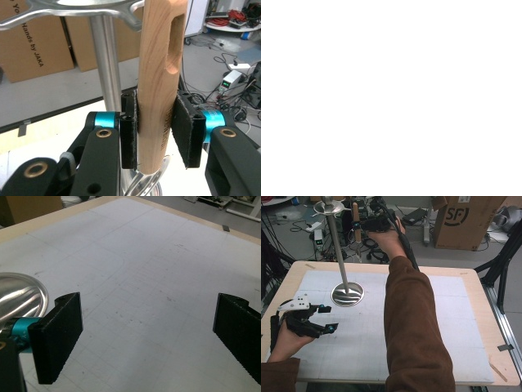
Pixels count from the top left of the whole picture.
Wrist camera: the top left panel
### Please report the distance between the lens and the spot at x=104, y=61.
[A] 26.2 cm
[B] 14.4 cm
B

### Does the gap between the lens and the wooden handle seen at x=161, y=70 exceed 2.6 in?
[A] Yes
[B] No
A

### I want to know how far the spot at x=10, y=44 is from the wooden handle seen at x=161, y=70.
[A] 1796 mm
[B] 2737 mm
A

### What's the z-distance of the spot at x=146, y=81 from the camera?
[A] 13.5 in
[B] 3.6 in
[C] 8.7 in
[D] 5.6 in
B

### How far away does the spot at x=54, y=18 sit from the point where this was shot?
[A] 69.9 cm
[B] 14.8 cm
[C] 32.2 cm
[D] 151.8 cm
D

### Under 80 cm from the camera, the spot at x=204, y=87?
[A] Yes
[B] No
B

